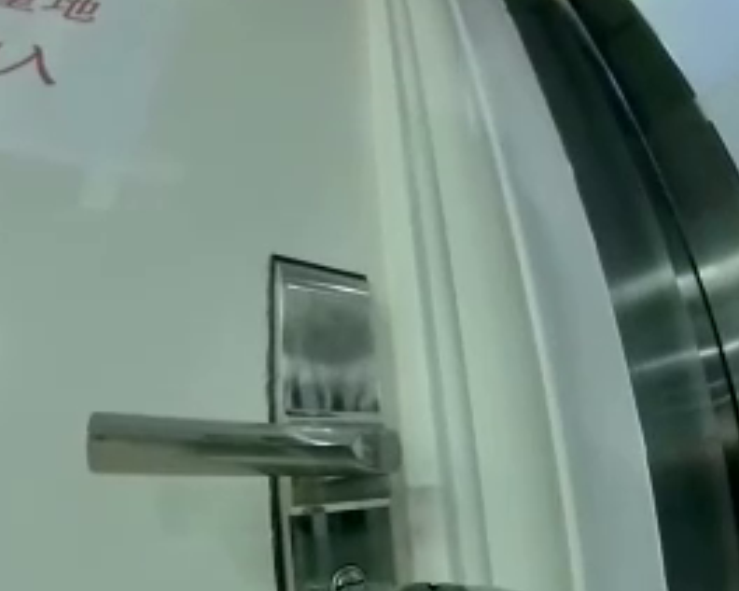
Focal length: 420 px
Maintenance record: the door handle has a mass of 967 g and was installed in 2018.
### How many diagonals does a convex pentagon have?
A convex pentagon has five diagonals.

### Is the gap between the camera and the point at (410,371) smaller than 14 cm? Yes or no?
no

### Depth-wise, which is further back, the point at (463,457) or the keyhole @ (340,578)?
the point at (463,457)

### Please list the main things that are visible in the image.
Door, lever handle, metal backplate, lock, door frame, sign with red characters

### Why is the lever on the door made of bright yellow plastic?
The lever is not bright yellow plastic; it is silver-coloured and looks metallic.

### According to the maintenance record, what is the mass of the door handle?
967 g

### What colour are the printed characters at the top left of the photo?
Red

